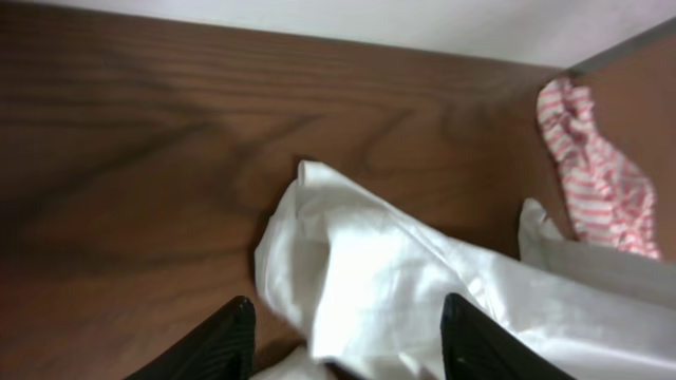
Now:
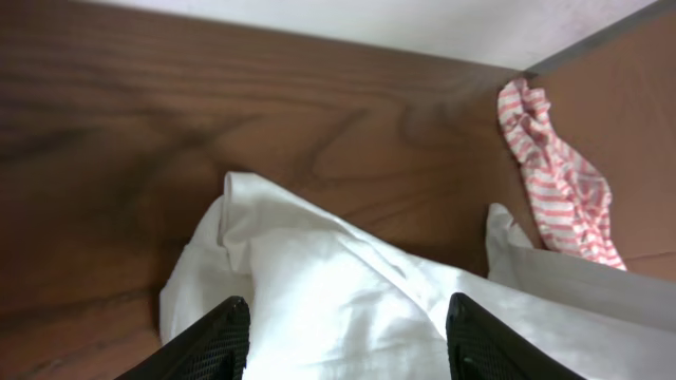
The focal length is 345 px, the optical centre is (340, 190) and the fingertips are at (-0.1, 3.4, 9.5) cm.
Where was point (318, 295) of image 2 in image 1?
[376, 258]
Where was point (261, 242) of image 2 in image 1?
[332, 214]
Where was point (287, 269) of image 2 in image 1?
[351, 236]
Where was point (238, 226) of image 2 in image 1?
[309, 204]
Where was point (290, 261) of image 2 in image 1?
[354, 229]
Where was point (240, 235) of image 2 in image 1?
[311, 211]
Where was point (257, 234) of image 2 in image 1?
[326, 210]
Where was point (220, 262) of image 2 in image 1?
[297, 230]
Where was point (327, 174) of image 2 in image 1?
[378, 165]
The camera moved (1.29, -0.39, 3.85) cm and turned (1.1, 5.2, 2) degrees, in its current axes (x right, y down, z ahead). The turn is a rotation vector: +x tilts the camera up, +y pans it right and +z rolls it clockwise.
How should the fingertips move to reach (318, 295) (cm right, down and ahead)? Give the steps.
In image 1: (376, 258)
Lens distortion: small
With the camera's turn undone = (376, 258) rotated by (-1.1, -5.2, -2) degrees = (347, 264)
Shift in y = 264 − 295 = -31 px
Pixels from centre = 264 − 190 = 74 px
Depth = (focal length × move down − pixels from centre × move ahead) / shift = (345 × (-0.39) − 74 × 3.85) / (-31) = (-134.55 − 284.9) / (-31) = -419.45 / (-31) = 13.5 cm
Right of the camera = (x − centre x) × depth / focal length = (318 − 340) × 13.5 / 345 = -0.9 cm
Down from the camera = (y − centre y) × depth / focal length = (295 − 190) × 13.5 / 345 = 4.1 cm
From the fingertips = (right, down, depth) − fingertips = (-0.9, 4.1, 13.5) − (-0.1, 3.4, 9.5) = (-0.8, 0.7, 4.0) cm
Is that point where the fingertips would close? no
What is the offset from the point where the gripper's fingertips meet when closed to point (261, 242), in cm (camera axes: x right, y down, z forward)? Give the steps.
In image 1: (332, 214)
Lens distortion: small
With the camera's turn undone = (332, 214) rotated by (-1.1, -5.2, -2) degrees = (301, 222)
Shift in x = 301 − 261 = 40 px
Pixels from centre = 301 − 340 = -39 px
Depth = (focal length × move right − pixels from centre × move ahead) / shift = (345 × 1.29 − (-39) × 3.85) / 40 = (445.05 − (-150.15)) / 40 = 595.2 / 40 = 14.9 cm
Right of the camera = (x − centre x) × depth / focal length = (261 − 340) × 14.9 / 345 = -3.4 cm
Down from the camera = (y − centre y) × depth / focal length = (242 − 190) × 14.9 / 345 = 2.2 cm
From the fingertips = (right, down, depth) − fingertips = (-3.4, 2.2, 14.9) − (-0.1, 3.4, 9.5) = (-3.3, -1.2, 5.4) cm
Is that point where the fingertips would close? no
